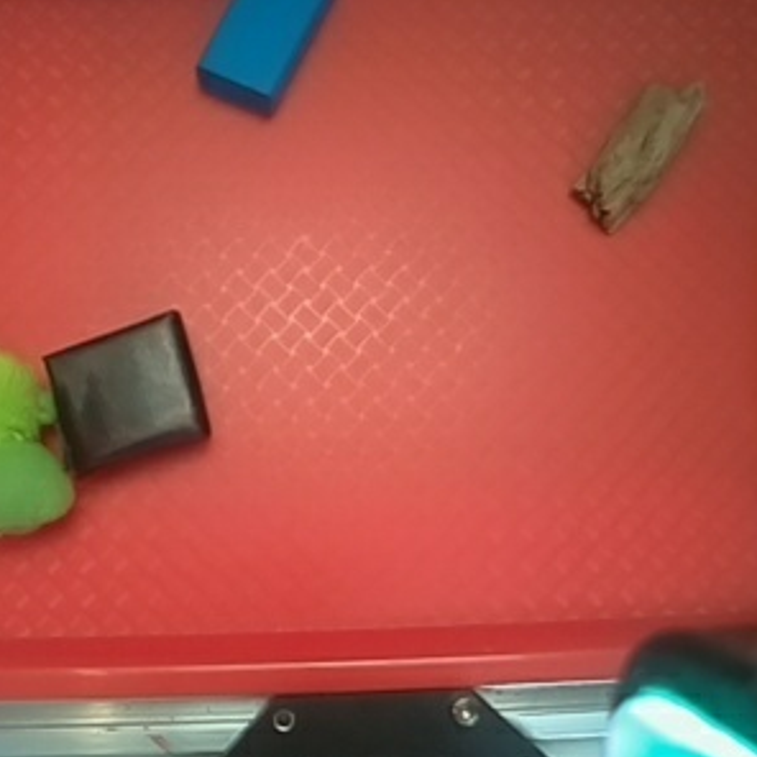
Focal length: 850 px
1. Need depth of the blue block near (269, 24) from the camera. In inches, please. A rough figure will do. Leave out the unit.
12
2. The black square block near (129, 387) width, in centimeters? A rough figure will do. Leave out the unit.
5
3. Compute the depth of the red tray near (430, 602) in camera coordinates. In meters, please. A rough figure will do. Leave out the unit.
0.30
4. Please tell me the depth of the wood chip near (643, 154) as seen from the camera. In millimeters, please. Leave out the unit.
311
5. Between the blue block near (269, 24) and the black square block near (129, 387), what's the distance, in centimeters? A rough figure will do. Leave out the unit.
15
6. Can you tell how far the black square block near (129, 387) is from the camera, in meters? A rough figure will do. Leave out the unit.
0.29
